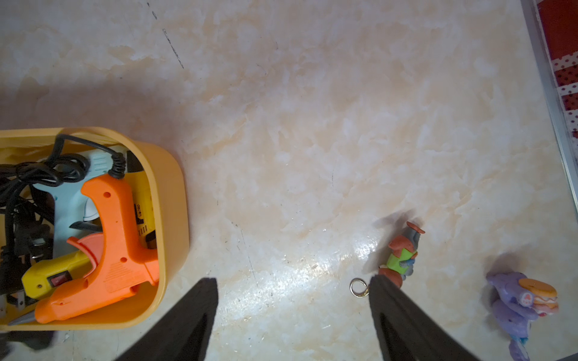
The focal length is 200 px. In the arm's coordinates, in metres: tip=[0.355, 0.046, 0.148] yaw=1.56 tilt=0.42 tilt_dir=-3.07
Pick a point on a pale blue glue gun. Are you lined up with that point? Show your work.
Pale blue glue gun: at (75, 208)
Going straight down, the gripper lands at: (296, 218)
Error right in the image ≈ -0.231 m
Error up in the image ≈ 0.015 m
Image right, in the arm's axes = (cos(yaw), sin(yaw)) = (cos(1.56), sin(1.56)) = (0.011, 1.000)
Image up, in the arm's axes = (-sin(yaw), cos(yaw)) = (-1.000, 0.011)
Move = error right · image right + error up · image up = -0.231 · (0.011, 1.000) + 0.015 · (-1.000, 0.011) = (-0.018, -0.231) m
Goal = tip + move = (0.355, 0.046) + (-0.018, -0.231) = (0.337, -0.185) m
Distance to move = √((-0.018)² + (-0.231)²) = 0.232 m
Lined up (within 0.02 m)? 0.232 ≥ 0.02, so no
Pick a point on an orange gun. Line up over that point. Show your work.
Orange gun: at (127, 266)
Going straight down, the gripper lands at: (296, 218)
Error right in the image ≈ -0.153 m
Error up in the image ≈ -0.030 m
Image right, in the arm's axes = (cos(yaw), sin(yaw)) = (cos(1.56), sin(1.56)) = (0.011, 1.000)
Image up, in the arm's axes = (-sin(yaw), cos(yaw)) = (-1.000, 0.011)
Move = error right · image right + error up · image up = -0.153 · (0.011, 1.000) + (-0.030) · (-1.000, 0.011) = (0.028, -0.153) m
Goal = tip + move = (0.355, 0.046) + (0.028, -0.153) = (0.383, -0.107) m
Distance to move = √(0.028² + (-0.153)²) = 0.156 m
Lined up before the move (within 0.02 m)? 0.156 ≥ 0.02, so no
